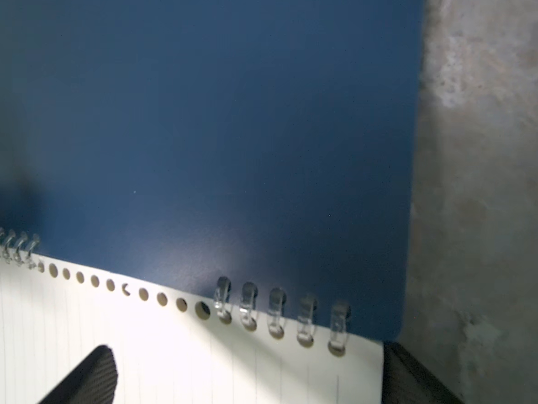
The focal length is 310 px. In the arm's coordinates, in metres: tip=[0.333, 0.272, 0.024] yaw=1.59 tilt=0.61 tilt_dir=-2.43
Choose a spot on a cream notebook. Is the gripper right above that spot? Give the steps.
Cream notebook: at (227, 394)
Where the gripper would land: (255, 341)
Offset right in the picture ≈ -0.012 m
Offset up in the picture ≈ -0.022 m
Picture right, in the arm's axes = (cos(yaw), sin(yaw)) = (cos(1.59), sin(1.59)) = (-0.019, 1.000)
Picture up, in the arm's axes = (-sin(yaw), cos(yaw)) = (-1.000, -0.019)
Move = offset right · picture right + offset up · picture up = -0.012 · (-0.019, 1.000) + (-0.022) · (-1.000, -0.019) = (0.022, -0.012) m
New position = tip + move = (0.333, 0.272) + (0.022, -0.012) = (0.355, 0.260) m
Length of the move = √(0.022² + (-0.012)²) = 0.025 m
Lined up (within 0.02 m)? 0.025 ≥ 0.02, so no
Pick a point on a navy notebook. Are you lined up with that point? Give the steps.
Navy notebook: at (202, 53)
Where the gripper would land: (255, 341)
Offset right in the picture ≈ -0.018 m
Offset up in the picture ≈ 0.095 m
Picture right, in the arm's axes = (cos(yaw), sin(yaw)) = (cos(1.59), sin(1.59)) = (-0.019, 1.000)
Picture up, in the arm's axes = (-sin(yaw), cos(yaw)) = (-1.000, -0.019)
Move = offset right · picture right + offset up · picture up = -0.018 · (-0.019, 1.000) + 0.095 · (-1.000, -0.019) = (-0.095, -0.020) m
New position = tip + move = (0.333, 0.272) + (-0.095, -0.020) = (0.238, 0.252) m
Length of the move = √((-0.095)² + (-0.020)²) = 0.097 m
Lined up (within 0.02 m)? 0.097 ≥ 0.02, so no
